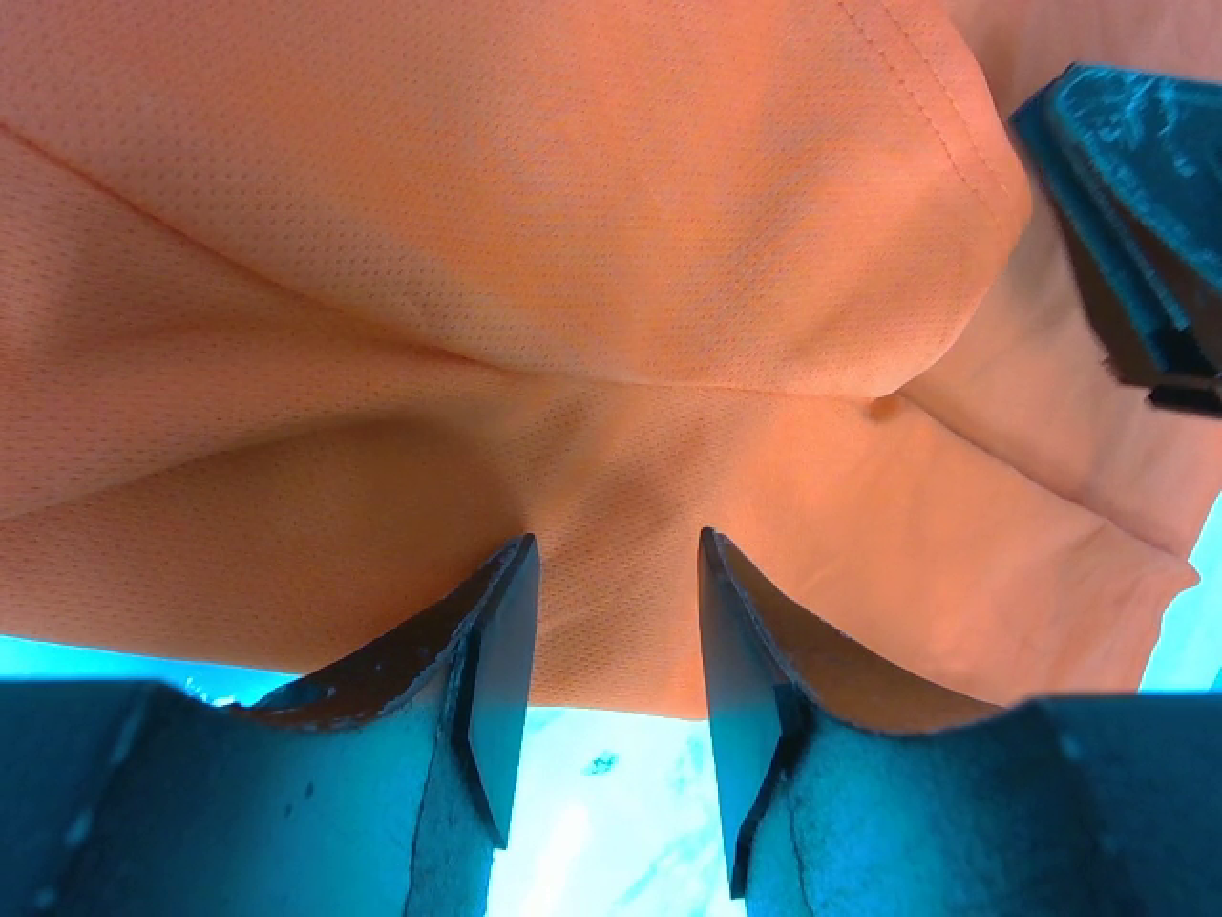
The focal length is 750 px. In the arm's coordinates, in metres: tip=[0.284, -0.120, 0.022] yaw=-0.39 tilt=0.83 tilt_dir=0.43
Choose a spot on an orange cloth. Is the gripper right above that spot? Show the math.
Orange cloth: pixel (384, 287)
Where the gripper would land: (590, 541)
Offset right in the picture ≈ -0.041 m
Offset up in the picture ≈ 0.055 m
Picture right, in the arm's axes = (cos(yaw), sin(yaw)) = (cos(-0.39), sin(-0.39)) = (0.925, -0.380)
Picture up, in the arm's axes = (-sin(yaw), cos(yaw)) = (0.380, 0.925)
Move = offset right × picture right + offset up × picture up = -0.041 × (0.925, -0.380) + 0.055 × (0.380, 0.925) = (-0.017, 0.066) m
New position = tip + move = (0.284, -0.120) + (-0.017, 0.066) = (0.267, -0.054) m
Distance to move = √((-0.017)² + 0.066²) = 0.068 m
Lined up (within 0.02 m)? 0.068 ≥ 0.02, so no
